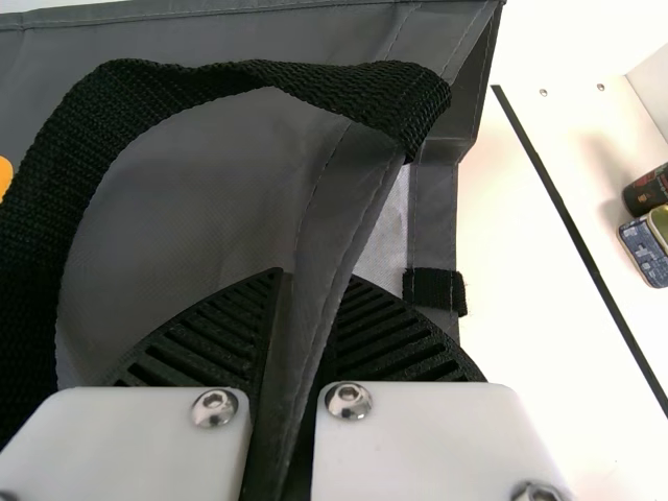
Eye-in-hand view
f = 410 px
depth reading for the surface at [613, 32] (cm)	55.9
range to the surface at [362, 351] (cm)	9.0
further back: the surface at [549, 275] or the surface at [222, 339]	surface at [549, 275]
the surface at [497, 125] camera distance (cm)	55.1
